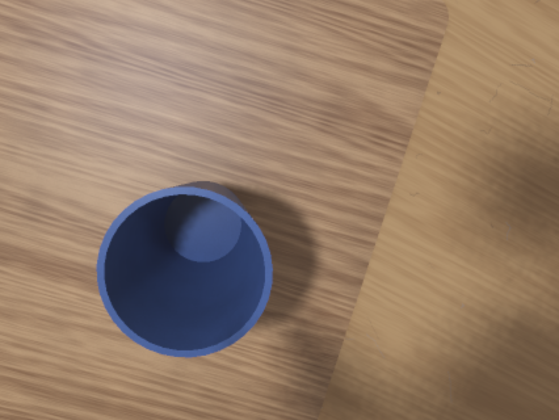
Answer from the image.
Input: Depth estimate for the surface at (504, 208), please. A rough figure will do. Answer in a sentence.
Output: It's roughly 37 centimetres from the lens.
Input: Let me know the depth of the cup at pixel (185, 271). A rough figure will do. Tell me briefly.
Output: Somewhere near 34 centimetres.
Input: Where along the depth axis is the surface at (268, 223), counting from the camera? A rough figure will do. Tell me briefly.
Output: Close to 36 centimetres.
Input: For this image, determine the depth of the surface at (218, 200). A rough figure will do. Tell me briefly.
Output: Roughly 25 centimetres from the viewpoint.
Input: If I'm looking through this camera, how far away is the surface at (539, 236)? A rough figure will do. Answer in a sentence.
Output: The camera is 38 centimetres from the surface at (539, 236).
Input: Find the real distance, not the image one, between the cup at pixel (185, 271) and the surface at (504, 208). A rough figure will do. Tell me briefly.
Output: Best guess: 19 centimetres.
